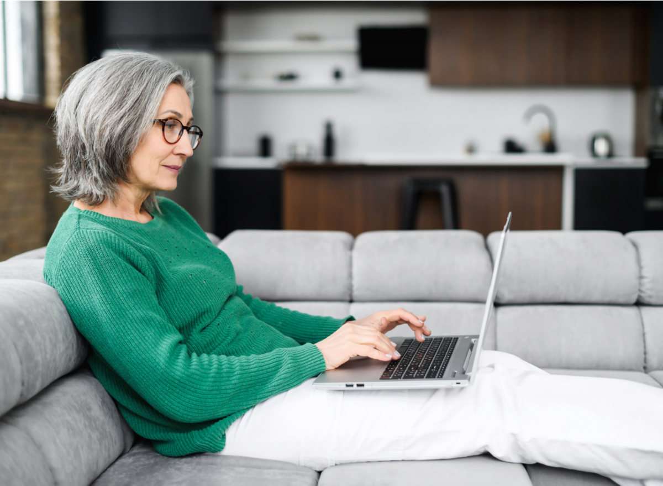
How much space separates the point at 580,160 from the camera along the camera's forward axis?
4.89m

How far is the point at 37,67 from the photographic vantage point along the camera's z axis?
489cm

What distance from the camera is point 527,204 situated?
4.93 meters

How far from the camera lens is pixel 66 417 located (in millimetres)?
1017

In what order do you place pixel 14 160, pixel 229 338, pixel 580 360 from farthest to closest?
pixel 14 160 > pixel 580 360 > pixel 229 338

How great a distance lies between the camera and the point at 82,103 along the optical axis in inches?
45.3

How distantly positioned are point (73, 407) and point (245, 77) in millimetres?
5312

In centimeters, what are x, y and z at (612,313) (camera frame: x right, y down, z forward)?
(86, 22, 177)

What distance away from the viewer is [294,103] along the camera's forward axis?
598 cm

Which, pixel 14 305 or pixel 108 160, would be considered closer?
pixel 14 305

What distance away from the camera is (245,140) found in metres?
6.06

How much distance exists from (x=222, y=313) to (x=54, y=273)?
35cm

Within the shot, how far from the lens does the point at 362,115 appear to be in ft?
19.6

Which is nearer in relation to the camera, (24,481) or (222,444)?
(24,481)

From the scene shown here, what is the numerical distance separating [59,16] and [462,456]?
206 inches

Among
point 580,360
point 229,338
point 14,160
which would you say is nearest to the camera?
point 229,338

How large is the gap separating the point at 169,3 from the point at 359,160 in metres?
2.27

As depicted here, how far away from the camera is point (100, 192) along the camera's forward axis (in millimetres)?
1172

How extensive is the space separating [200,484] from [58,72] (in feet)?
16.0

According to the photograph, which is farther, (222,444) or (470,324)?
(470,324)

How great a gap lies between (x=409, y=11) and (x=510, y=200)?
7.34 feet

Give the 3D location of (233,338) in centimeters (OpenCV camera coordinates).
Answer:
(-21, 21, 124)

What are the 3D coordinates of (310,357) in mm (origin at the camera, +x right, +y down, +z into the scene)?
(-41, 225, 1132)
